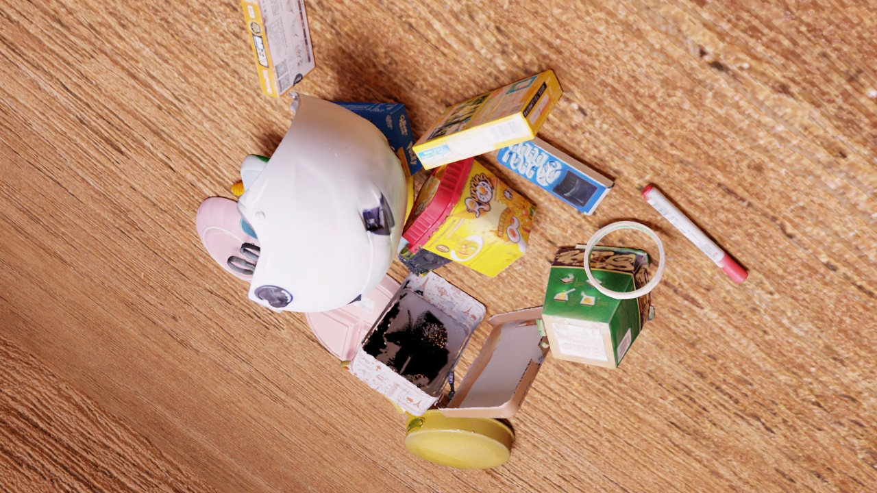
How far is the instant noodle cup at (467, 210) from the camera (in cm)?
73.5
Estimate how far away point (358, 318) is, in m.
1.026
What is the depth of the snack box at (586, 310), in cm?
74.3
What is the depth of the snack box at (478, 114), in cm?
64.1
